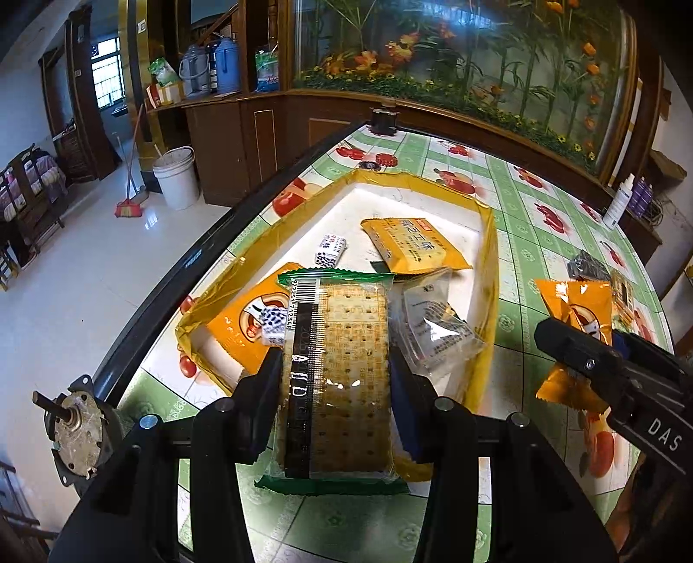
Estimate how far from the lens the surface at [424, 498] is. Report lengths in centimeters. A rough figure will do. Roughly 12 centimeters
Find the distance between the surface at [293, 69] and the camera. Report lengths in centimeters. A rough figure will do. Roughly 106 centimeters
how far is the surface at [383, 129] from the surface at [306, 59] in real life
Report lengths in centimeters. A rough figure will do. Roughly 99 centimeters
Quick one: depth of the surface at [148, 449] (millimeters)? Roughly 51 millimeters
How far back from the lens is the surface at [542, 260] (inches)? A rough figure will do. Roughly 11 inches
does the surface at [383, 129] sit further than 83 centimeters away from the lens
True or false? False
